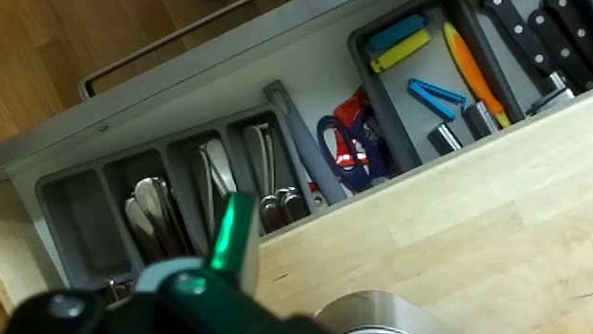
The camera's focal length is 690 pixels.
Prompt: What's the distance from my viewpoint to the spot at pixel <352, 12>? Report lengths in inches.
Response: That's 24.8 in.

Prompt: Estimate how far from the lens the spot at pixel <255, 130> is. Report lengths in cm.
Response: Close to 68.1 cm.

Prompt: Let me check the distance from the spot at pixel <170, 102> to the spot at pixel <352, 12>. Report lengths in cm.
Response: Roughly 19.8 cm in a straight line.

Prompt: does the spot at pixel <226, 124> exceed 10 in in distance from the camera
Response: Yep.

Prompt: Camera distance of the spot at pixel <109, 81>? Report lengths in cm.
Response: I'd estimate 64.6 cm.

